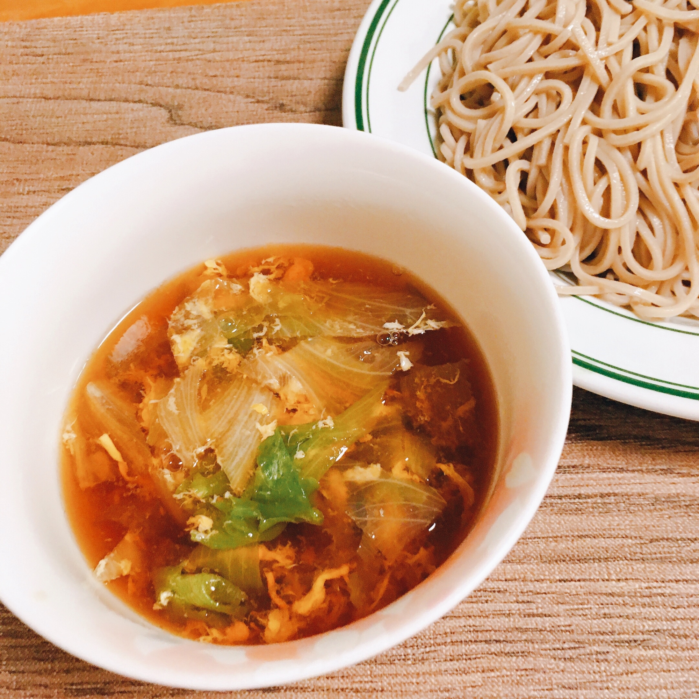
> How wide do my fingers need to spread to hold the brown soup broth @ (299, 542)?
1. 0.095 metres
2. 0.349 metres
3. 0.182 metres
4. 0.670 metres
1
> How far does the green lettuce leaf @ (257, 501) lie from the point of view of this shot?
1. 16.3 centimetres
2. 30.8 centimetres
1
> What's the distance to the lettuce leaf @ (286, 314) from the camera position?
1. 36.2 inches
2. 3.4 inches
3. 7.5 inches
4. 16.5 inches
3
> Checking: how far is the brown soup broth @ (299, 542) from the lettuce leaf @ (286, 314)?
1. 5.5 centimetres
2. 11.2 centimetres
1
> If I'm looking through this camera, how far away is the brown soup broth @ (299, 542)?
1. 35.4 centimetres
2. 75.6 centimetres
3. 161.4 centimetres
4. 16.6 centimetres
4
